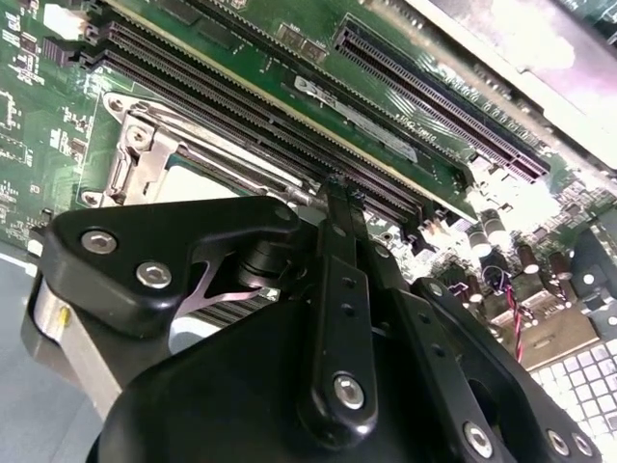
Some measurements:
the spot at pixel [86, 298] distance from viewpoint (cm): 6.9
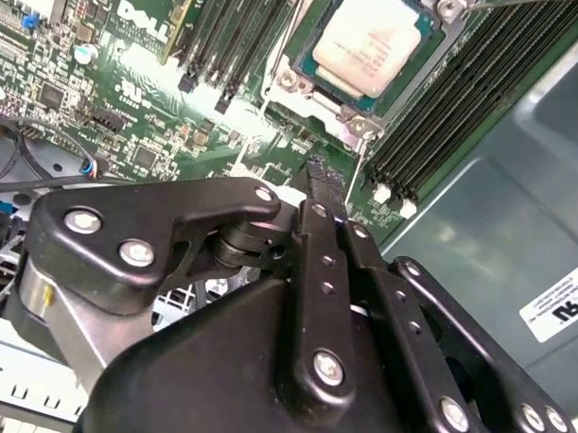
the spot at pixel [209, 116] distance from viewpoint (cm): 21.3
